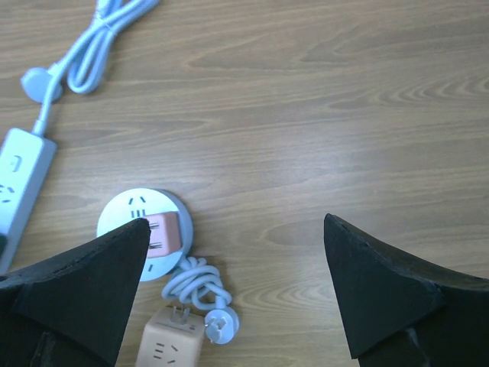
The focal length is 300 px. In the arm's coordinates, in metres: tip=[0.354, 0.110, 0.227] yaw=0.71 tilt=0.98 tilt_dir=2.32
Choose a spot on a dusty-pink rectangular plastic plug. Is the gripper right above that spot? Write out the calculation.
Dusty-pink rectangular plastic plug: at (165, 242)
Where the gripper would land: (253, 220)
Gap right in the picture: about -0.078 m
Gap up in the picture: about -0.019 m
Picture right, in the arm's axes = (cos(yaw), sin(yaw)) = (cos(0.71), sin(0.71)) = (0.758, 0.652)
Picture up, in the arm's axes = (-sin(yaw), cos(yaw)) = (-0.652, 0.758)
Move = gap right * picture right + gap up * picture up = -0.078 * (0.758, 0.652) + (-0.019) * (-0.652, 0.758) = (-0.047, -0.065) m
New position = tip + move = (0.354, 0.110) + (-0.047, -0.065) = (0.307, 0.045) m
Length of the move = sqrt((-0.047)^2 + (-0.065)^2) = 0.080 m
Lined up (within 0.02 m)? 0.080 >= 0.02, so no
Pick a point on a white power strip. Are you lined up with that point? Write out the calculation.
White power strip: at (26, 153)
Where the gripper would land: (253, 220)
Gap right in the picture: about -0.253 m
Gap up in the picture: about 0.077 m
Picture right, in the arm's axes = (cos(yaw), sin(yaw)) = (cos(0.71), sin(0.71)) = (0.758, 0.652)
Picture up, in the arm's axes = (-sin(yaw), cos(yaw)) = (-0.652, 0.758)
Move = gap right * picture right + gap up * picture up = -0.253 * (0.758, 0.652) + 0.077 * (-0.652, 0.758) = (-0.242, -0.107) m
New position = tip + move = (0.354, 0.110) + (-0.242, -0.107) = (0.112, 0.003) m
Length of the move = sqrt((-0.242)^2 + (-0.107)^2) = 0.265 m
Lined up (within 0.02 m)? 0.265 >= 0.02, so no
